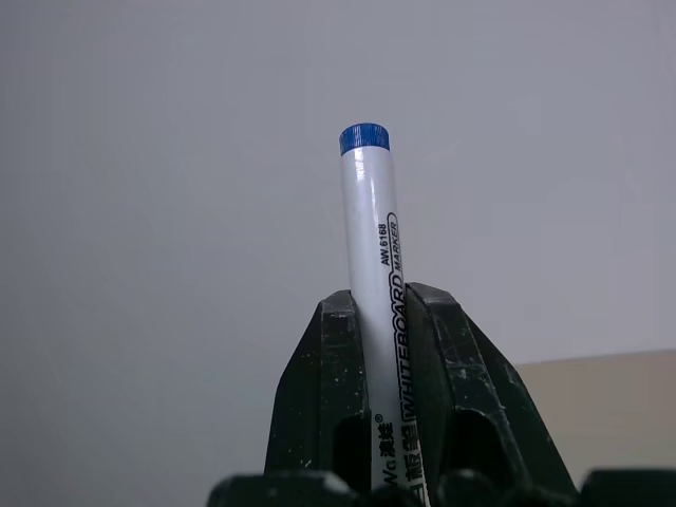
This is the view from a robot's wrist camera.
Query: What's the depth to the marker at (370, 233)? Use millimeters.
Result: 94
Query: How far back from the lens is pixel (372, 141)? Use millimeters.
Result: 99
Query: Straight-line distance, the marker at (370, 233) to pixel (372, 141)? Use millimeters.
Result: 23
Query: What's the depth to pixel (307, 352)? Use millimeters.
Result: 70
Query: What depth would a depth sensor at the camera report for pixel (400, 433)? Use millimeters.
Result: 85
Query: Measure how far pixel (479, 404) and pixel (400, 433) are from each other. Use millimeters.
Result: 30
Query: Please tell me the depth of pixel (365, 317) as seen from the camera. Use millimeters.
Result: 89
Query: How far does pixel (424, 351) lie from the point of view of this shot? Use millimeters.
Result: 76
